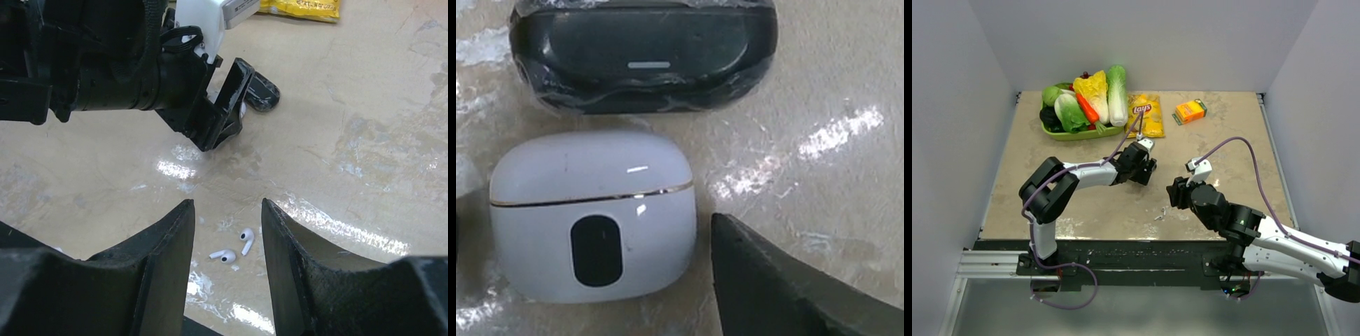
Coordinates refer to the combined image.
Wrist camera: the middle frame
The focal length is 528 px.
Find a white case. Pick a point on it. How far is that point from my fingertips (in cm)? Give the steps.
Where the fingertips would meet: at (582, 221), depth ≈ 14.8 cm
White case: at (592, 192), depth ≈ 12.8 cm
Ahead = object depth - fingertip depth = 12.8 - 14.8 = -2.0 cm
Right of the fingertips ≈ 0.4 cm
Down from the fingertips ≈ -1.1 cm
Distance = √(ahead² + right² + down²) = √((-2.0)² + 0.4² + (-1.1)²) = 2.3 cm
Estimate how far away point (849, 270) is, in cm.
15.8
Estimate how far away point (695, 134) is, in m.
0.15
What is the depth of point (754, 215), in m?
0.15
